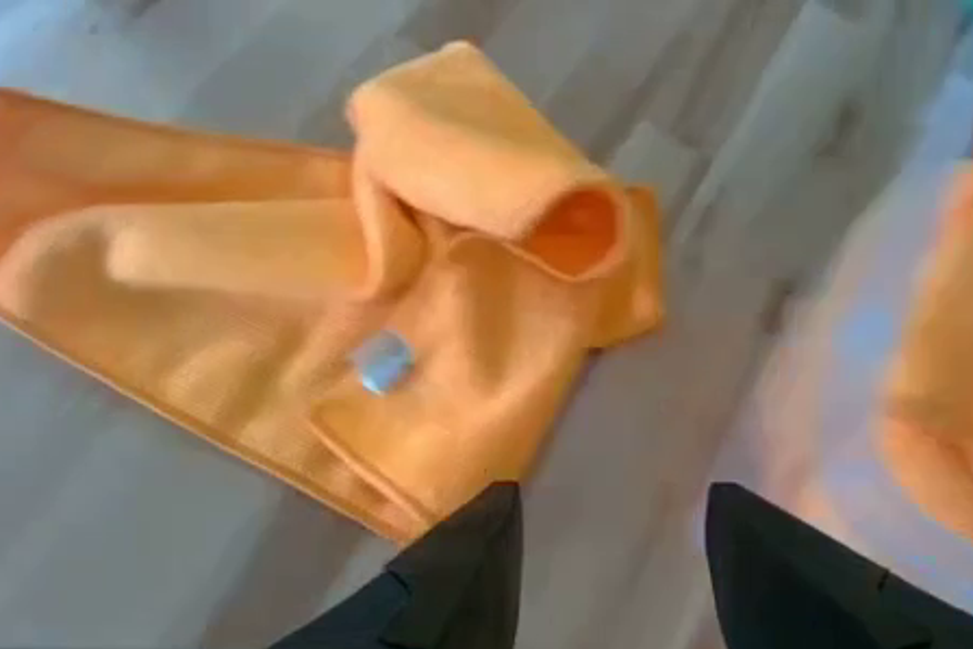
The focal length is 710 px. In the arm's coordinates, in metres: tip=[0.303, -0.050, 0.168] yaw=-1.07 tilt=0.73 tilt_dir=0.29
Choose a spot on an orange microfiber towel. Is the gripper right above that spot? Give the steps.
Orange microfiber towel: pixel (198, 259)
Spot straight below the gripper: (502, 605)
Offset right in the picture ≈ -0.126 m
Offset up in the picture ≈ 0.125 m
Picture right, in the arm's axes = (cos(yaw), sin(yaw)) = (cos(-1.07), sin(-1.07)) = (0.480, -0.877)
Picture up, in the arm's axes = (-sin(yaw), cos(yaw)) = (0.877, 0.480)
Move = offset right * picture right + offset up * picture up = -0.126 * (0.480, -0.877) + 0.125 * (0.877, 0.480) = (0.049, 0.171) m
Target = tip + move = (0.303, -0.050) + (0.049, 0.171) = (0.352, 0.121) m
Length of the move = sqrt(0.049^2 + 0.171^2) = 0.178 m
Lined up (within 0.02 m)? 0.178 >= 0.02, so no
